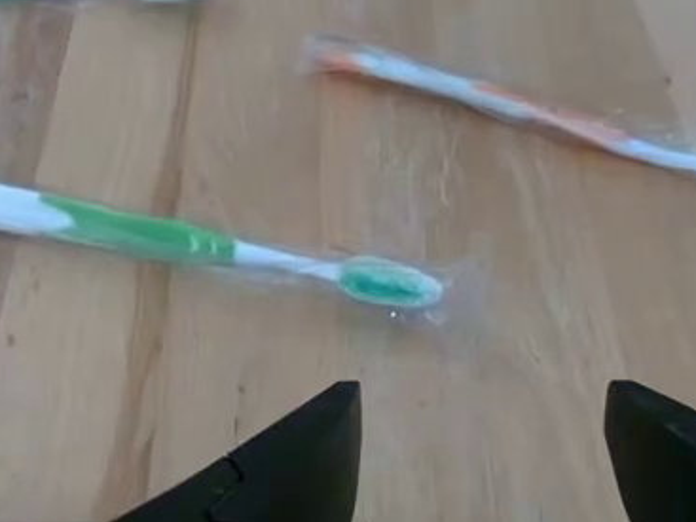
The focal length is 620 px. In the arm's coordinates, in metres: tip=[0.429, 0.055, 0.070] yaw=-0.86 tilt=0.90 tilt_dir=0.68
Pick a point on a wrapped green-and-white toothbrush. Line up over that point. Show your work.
Wrapped green-and-white toothbrush: at (156, 240)
Spot straight below the gripper: (451, 494)
Error right in the picture ≈ -0.092 m
Error up in the picture ≈ 0.074 m
Picture right, in the arm's axes = (cos(yaw), sin(yaw)) = (cos(-0.86), sin(-0.86)) = (0.652, -0.758)
Picture up, in the arm's axes = (-sin(yaw), cos(yaw)) = (0.758, 0.652)
Move = error right × picture right + error up × picture up = -0.092 × (0.652, -0.758) + 0.074 × (0.758, 0.652) = (-0.004, 0.118) m
Target = tip + move = (0.429, 0.055) + (-0.004, 0.118) = (0.425, 0.173) m
Length of the move = √((-0.004)² + 0.118²) = 0.118 m
Lined up to begin with (within 0.02 m)? 0.118 ≥ 0.02, so no
